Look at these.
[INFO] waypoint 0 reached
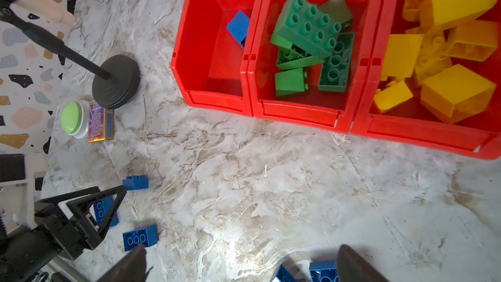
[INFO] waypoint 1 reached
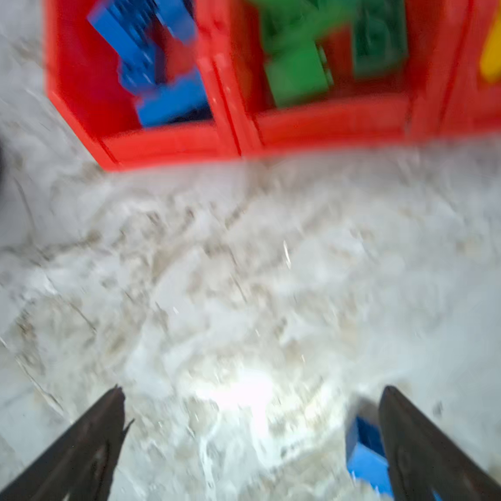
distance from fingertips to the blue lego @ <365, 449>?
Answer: 14.2 cm, roughly.
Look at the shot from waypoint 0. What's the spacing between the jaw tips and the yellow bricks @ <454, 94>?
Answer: 23.4 cm in a straight line.
